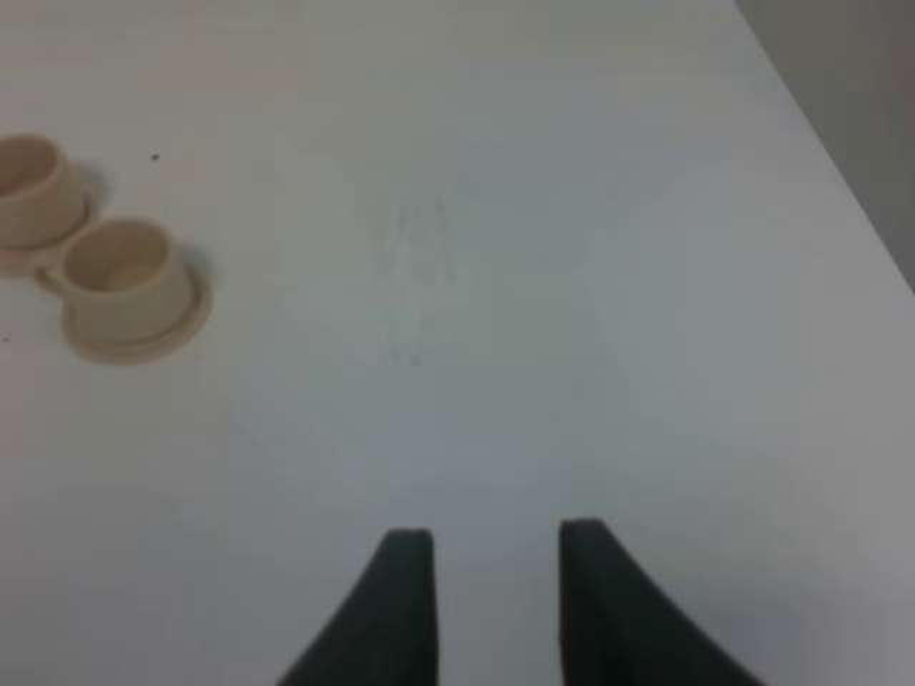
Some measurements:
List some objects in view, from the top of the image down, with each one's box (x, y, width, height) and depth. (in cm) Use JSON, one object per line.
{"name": "beige cup", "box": [0, 136, 89, 116], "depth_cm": 41.8}
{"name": "beige cup", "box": [54, 219, 155, 143], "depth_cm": 38.3}
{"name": "beige saucer", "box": [63, 267, 149, 97], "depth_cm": 41.4}

